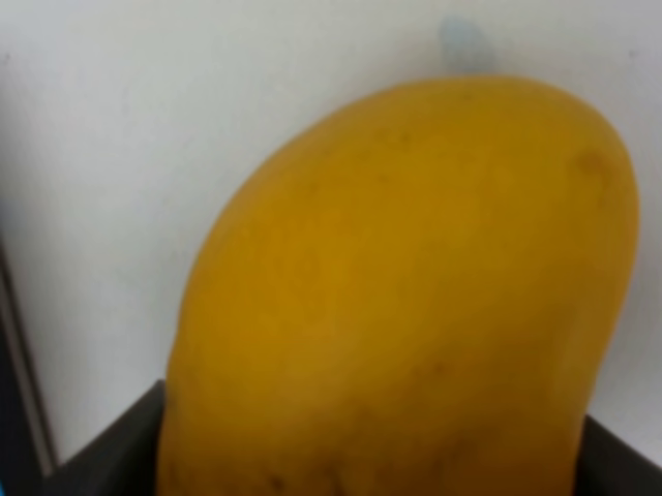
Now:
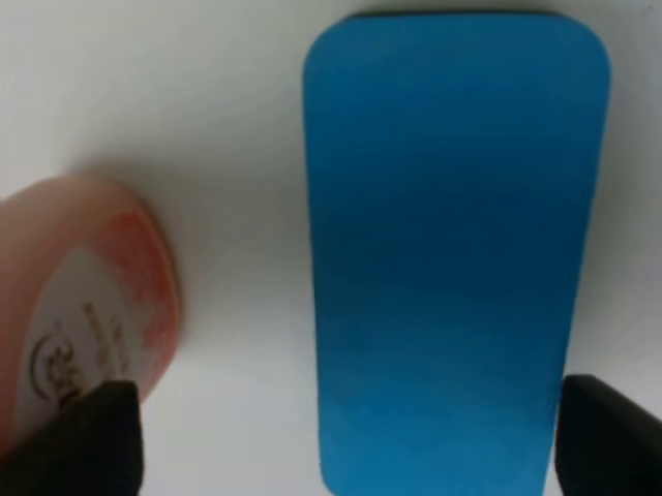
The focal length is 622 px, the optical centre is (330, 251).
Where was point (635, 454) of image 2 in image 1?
on the gripper
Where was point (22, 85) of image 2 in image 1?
out of view
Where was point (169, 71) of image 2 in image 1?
out of view
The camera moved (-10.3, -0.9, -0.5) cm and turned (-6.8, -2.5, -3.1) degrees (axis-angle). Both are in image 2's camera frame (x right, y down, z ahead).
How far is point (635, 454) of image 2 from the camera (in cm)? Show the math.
Same point in image 1: it moves with the camera, so can't triangulate
Depth by eye ≈ 9.1 cm
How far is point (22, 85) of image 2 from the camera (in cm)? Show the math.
Same point in image 1: out of view, so can't triangulate
Depth by eye ≈ 13.5 cm
